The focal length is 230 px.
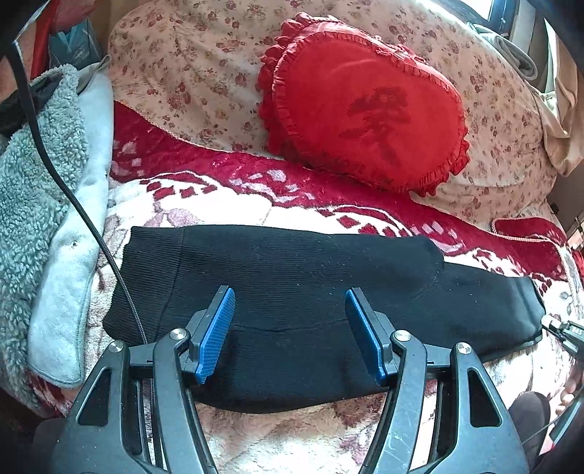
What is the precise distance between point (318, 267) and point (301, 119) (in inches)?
10.01

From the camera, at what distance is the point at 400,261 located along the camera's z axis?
197mm

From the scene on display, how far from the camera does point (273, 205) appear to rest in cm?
25.6

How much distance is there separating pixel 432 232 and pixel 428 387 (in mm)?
229

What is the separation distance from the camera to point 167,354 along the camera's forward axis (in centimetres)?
6.1

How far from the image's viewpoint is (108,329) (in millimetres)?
108

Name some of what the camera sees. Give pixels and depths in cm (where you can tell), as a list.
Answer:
- floral sheet (190, 62): 35.0 cm
- grey fleece (33, 190)
- red heart-shaped cushion (365, 106): 29.1 cm

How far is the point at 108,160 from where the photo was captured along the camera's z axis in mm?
222

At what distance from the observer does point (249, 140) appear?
42.8cm

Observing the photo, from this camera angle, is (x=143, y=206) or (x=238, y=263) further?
(x=143, y=206)

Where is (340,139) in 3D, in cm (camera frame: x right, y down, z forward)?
(8.2, -15.9, 32.8)

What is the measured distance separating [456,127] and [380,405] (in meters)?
0.456

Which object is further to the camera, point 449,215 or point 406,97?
point 449,215

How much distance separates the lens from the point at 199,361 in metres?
0.066

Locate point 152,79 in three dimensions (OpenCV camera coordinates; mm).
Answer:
(-325, -379, 359)

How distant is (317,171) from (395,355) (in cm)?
31.9

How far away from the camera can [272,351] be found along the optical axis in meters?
0.129

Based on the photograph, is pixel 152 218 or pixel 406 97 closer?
pixel 152 218
